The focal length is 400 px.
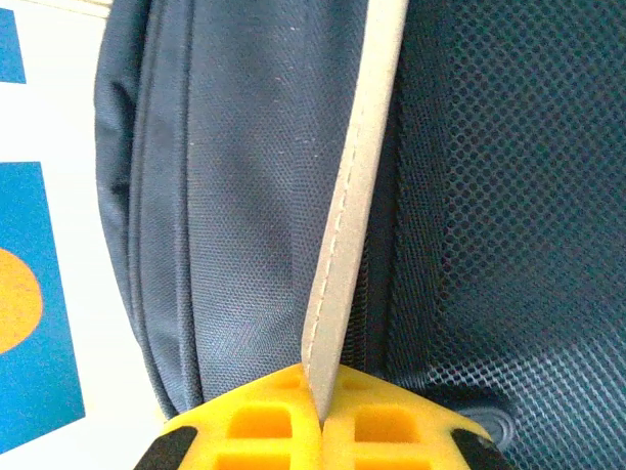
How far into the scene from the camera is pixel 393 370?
8.9cm

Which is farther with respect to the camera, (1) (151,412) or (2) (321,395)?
(1) (151,412)

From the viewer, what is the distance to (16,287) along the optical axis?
1.900ft

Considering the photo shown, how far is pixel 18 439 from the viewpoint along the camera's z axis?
1.926 ft

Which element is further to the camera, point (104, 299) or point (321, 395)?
point (104, 299)

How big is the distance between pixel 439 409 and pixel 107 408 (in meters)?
0.761

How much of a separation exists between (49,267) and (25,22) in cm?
35.7

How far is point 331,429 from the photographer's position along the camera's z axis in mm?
62

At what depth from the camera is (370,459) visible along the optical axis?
0.188 ft

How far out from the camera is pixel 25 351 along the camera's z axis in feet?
1.932

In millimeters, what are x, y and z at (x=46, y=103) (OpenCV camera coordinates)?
(-399, -196, 598)

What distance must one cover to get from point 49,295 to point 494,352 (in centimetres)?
69.0

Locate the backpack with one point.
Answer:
[228,177]

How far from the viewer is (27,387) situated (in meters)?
0.592

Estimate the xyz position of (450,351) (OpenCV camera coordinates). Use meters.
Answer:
(0.030, 0.025, 0.086)

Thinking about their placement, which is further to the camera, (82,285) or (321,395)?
(82,285)

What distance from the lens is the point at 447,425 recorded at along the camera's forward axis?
6.3 cm

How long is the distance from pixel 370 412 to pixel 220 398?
1.07 inches
